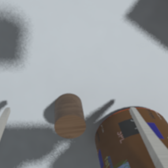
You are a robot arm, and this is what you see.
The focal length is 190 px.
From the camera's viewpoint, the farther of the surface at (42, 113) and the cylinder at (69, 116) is the surface at (42, 113).
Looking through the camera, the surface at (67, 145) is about 7.2 inches away.
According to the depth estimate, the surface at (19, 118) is 6.3 inches from the camera.
